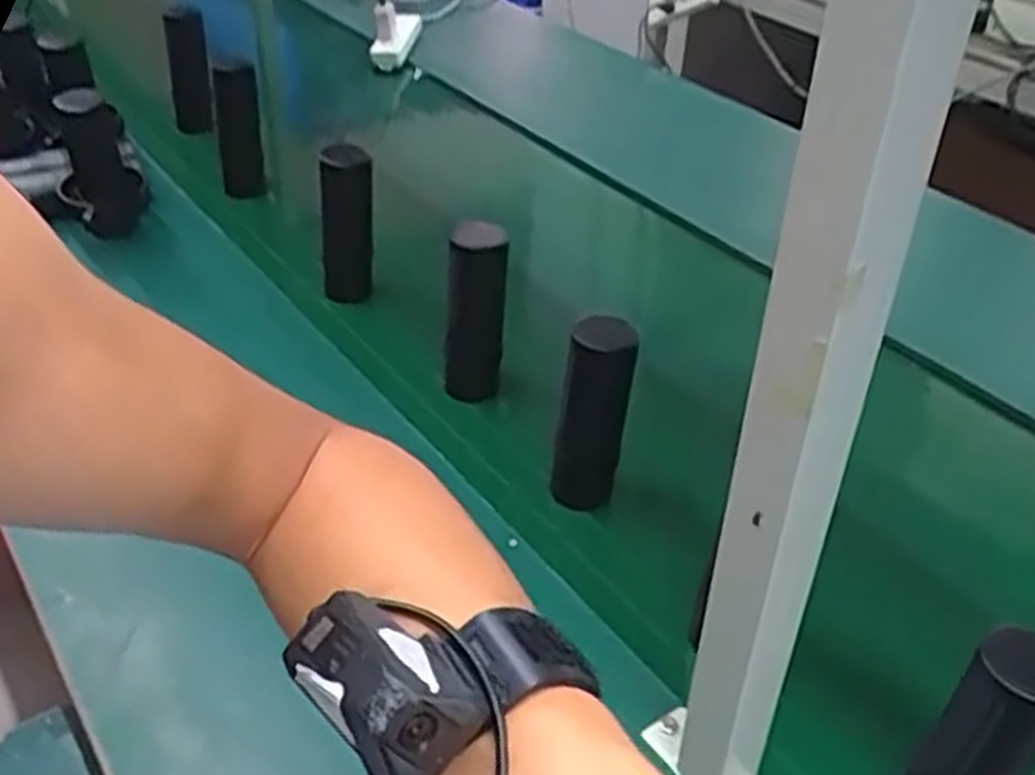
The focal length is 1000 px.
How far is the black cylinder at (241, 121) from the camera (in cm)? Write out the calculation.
Opposite edges: (231, 61), (244, 199)
True span: about 18.1 cm
Span in pixels = sqrt((244 - 231)^2 + (199 - 61)^2) = 139 px
Distance = focal length * true span / span in pixels = 1000 * 18.1 / 139 = 130.2 cm
